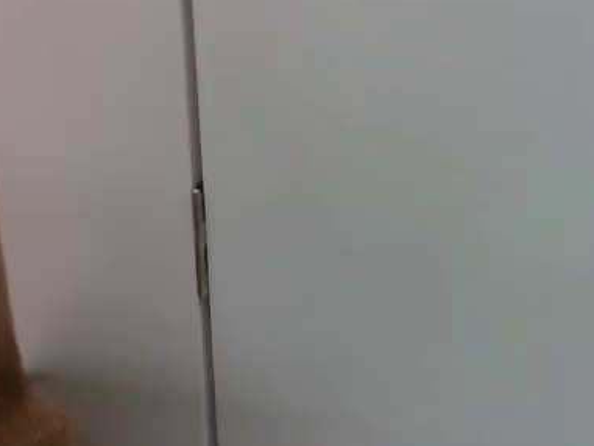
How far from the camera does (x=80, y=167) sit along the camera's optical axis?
35.5 centimetres

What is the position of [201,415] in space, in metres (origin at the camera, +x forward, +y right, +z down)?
(0.386, -0.038, 0.078)

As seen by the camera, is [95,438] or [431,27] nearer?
[431,27]

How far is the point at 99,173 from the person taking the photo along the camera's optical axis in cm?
35.3

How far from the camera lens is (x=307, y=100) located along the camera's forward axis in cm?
30.6

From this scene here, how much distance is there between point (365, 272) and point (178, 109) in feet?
0.278

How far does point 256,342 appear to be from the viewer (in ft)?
1.173

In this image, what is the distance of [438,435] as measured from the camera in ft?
1.119

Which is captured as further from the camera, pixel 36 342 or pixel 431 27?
pixel 36 342

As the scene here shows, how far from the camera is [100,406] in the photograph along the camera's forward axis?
406 millimetres

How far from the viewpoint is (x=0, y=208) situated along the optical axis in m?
0.380

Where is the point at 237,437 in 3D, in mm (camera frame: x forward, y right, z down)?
(383, -24, 86)

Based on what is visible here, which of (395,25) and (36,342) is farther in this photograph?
(36,342)

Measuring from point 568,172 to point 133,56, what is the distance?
15.0 centimetres

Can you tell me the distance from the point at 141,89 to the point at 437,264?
4.64 inches

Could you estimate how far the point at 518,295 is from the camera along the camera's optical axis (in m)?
0.303

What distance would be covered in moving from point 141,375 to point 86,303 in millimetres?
36

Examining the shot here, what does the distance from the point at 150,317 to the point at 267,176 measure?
8.5 centimetres

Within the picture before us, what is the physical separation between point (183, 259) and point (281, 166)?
6.0cm

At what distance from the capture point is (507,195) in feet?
0.950

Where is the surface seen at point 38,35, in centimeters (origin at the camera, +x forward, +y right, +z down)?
(33.8, -8.9, -6.5)
